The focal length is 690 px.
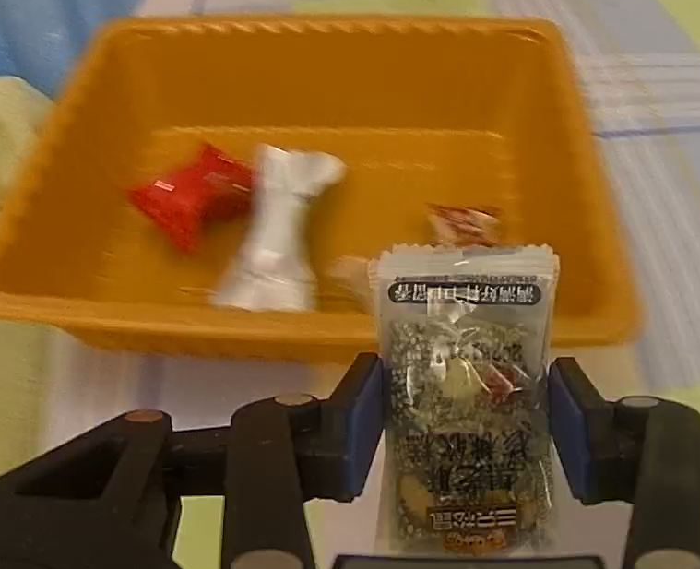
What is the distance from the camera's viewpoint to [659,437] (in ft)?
0.293

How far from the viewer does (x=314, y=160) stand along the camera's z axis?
0.358 metres

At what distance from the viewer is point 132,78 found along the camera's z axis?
0.388 meters

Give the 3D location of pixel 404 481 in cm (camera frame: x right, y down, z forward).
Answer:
(1.1, 4.4, 14.9)

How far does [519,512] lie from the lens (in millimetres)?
144

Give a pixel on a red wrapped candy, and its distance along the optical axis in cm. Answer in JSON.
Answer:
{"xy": [189, 194], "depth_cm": 33.4}

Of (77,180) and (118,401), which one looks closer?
(118,401)

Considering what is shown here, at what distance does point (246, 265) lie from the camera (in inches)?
12.51

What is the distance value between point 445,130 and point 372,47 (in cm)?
6.8

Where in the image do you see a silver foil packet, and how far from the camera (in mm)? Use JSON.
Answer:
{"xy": [280, 229], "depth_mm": 326}

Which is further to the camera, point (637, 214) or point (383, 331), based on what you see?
point (637, 214)

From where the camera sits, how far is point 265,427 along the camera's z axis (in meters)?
0.101

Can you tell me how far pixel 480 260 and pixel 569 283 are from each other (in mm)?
145

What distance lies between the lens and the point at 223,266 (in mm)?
347

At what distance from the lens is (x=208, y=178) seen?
343 millimetres

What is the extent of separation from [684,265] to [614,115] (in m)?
0.124

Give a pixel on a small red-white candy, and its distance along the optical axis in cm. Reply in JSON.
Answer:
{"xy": [465, 223], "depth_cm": 33.5}

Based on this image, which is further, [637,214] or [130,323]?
[637,214]

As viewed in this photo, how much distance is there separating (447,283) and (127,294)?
0.761ft

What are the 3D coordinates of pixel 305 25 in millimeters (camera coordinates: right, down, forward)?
(-28, -145, 370)
